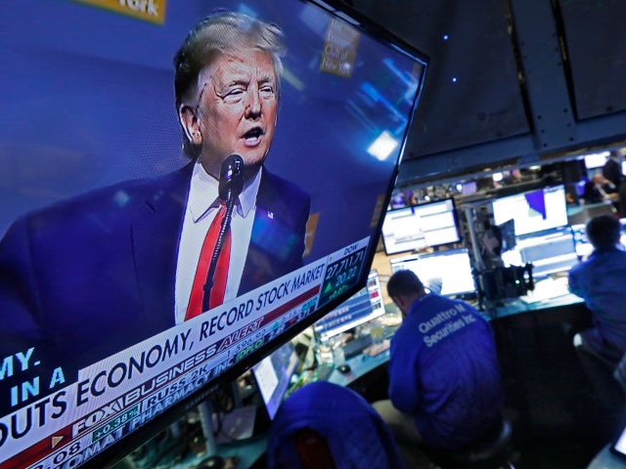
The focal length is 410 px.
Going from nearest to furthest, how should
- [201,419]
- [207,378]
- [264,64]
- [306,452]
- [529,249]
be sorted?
[264,64] < [207,378] < [306,452] < [201,419] < [529,249]

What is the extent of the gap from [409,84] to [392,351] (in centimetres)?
136

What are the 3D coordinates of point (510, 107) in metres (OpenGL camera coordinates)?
(1.13, 0.73, -2.37)

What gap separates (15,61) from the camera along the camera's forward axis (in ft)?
1.63

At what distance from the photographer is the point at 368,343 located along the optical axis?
2.79m

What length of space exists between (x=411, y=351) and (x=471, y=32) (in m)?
1.76

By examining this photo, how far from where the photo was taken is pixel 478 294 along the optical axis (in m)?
3.18

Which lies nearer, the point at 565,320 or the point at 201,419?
the point at 201,419

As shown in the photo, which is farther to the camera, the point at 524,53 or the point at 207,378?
the point at 524,53

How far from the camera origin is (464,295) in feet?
10.8

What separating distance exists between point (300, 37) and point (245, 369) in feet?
2.94

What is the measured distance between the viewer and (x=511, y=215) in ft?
10.7

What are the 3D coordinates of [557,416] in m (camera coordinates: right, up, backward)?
(1.79, -1.34, -3.05)

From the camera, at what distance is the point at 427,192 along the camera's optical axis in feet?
25.7

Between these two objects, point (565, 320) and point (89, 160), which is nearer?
point (89, 160)

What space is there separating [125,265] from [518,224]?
126 inches

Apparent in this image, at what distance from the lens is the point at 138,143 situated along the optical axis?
0.67 m

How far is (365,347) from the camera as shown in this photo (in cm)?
276

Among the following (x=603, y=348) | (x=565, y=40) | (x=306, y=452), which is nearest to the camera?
(x=306, y=452)

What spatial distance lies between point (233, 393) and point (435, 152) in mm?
1802

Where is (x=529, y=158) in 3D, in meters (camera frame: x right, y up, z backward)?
(1.38, 0.48, -2.65)

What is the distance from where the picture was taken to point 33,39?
51 centimetres

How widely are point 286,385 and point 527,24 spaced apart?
2351 millimetres
